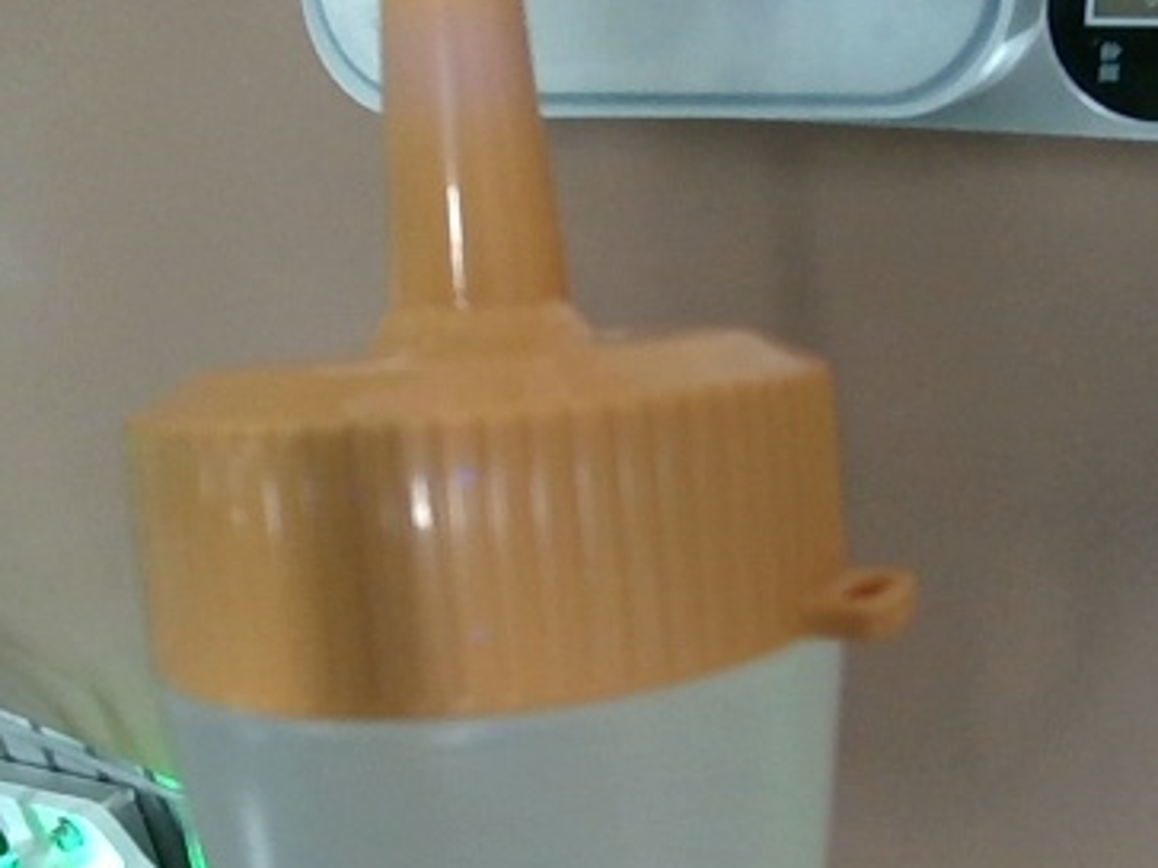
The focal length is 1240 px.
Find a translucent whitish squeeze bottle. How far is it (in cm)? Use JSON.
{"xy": [505, 595], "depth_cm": 8.3}
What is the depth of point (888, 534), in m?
0.285
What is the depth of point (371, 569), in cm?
8.3
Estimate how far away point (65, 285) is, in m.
0.396
